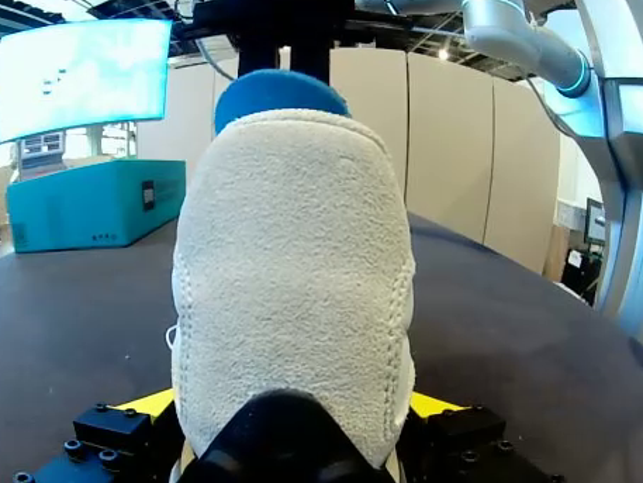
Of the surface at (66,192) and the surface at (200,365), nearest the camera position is the surface at (200,365).
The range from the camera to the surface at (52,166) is 206.6 cm.
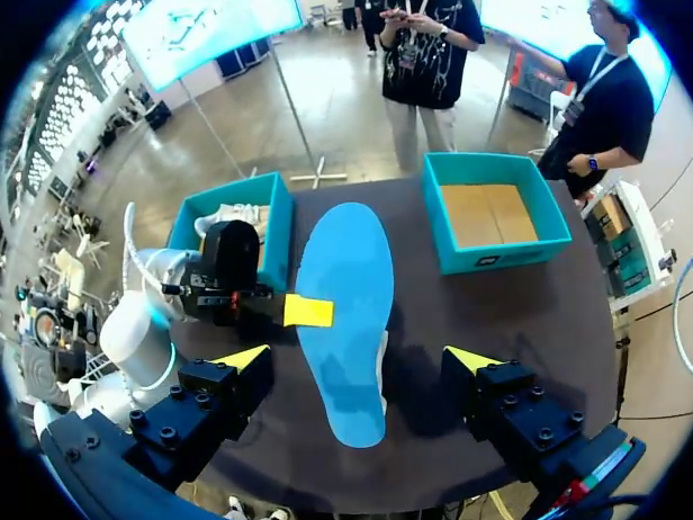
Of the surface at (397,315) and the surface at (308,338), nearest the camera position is the surface at (308,338).
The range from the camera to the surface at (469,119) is 198.1 cm.
